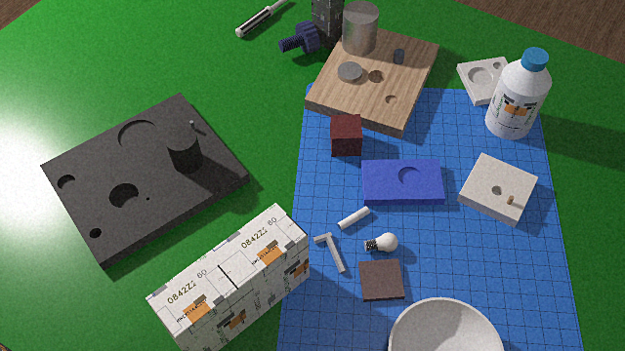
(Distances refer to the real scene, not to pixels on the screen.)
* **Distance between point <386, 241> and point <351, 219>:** 0.05 m
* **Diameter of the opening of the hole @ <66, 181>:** 0.02 m
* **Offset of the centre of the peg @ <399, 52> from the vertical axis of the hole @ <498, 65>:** 0.15 m
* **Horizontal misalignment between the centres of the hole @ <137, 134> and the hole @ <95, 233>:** 0.15 m
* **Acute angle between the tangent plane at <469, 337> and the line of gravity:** 57°
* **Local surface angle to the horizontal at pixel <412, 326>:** 43°
